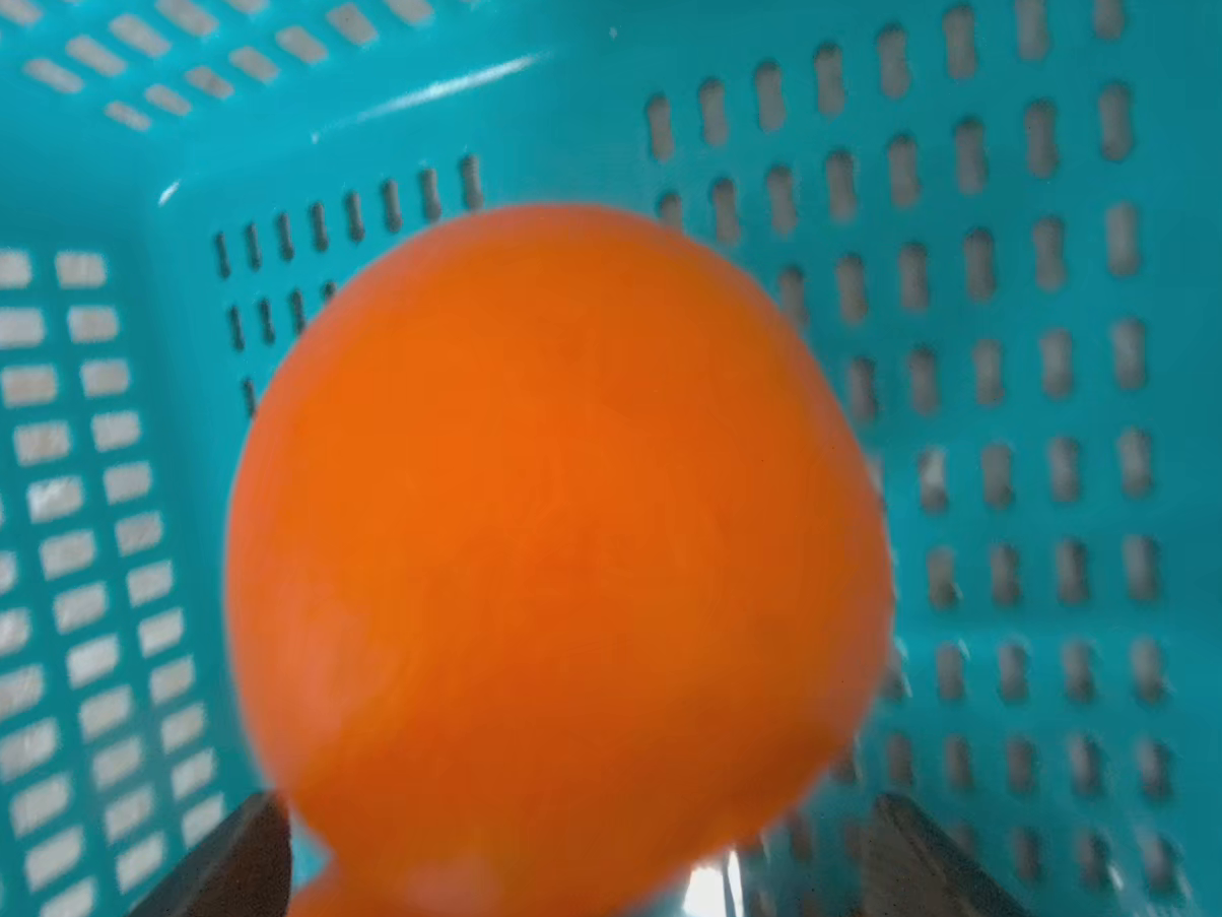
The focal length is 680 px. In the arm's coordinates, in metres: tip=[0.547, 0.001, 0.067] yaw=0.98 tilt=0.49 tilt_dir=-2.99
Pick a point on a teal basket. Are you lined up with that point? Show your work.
Teal basket: pixel (1098, 80)
Where the gripper would land: (663, 659)
Offset right in the picture ≈ 0.065 m
Offset up in the picture ≈ 0.097 m
Picture right, in the arm's axes = (cos(yaw), sin(yaw)) = (cos(0.98), sin(0.98)) = (0.557, 0.830)
Picture up, in the arm's axes = (-sin(yaw), cos(yaw)) = (-0.830, 0.557)
Move = offset right × picture right + offset up × picture up = 0.065 × (0.557, 0.830) + 0.097 × (-0.830, 0.557) = (-0.044, 0.108) m
Target = tip + move = (0.547, 0.001) + (-0.044, 0.108) = (0.503, 0.109) m
Distance to move = √((-0.044)² + 0.108²) = 0.117 m
Lined up (within 0.02 m)? 0.117 ≥ 0.02, so no
